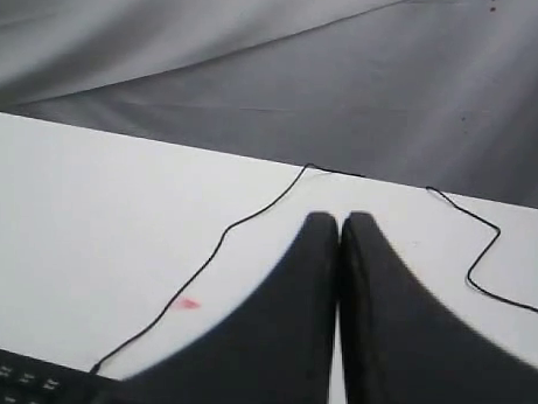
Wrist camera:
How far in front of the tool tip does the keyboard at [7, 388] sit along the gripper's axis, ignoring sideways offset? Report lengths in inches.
Around 8.8in

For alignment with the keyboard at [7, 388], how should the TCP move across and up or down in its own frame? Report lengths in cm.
Left 23.1cm; down 24.9cm

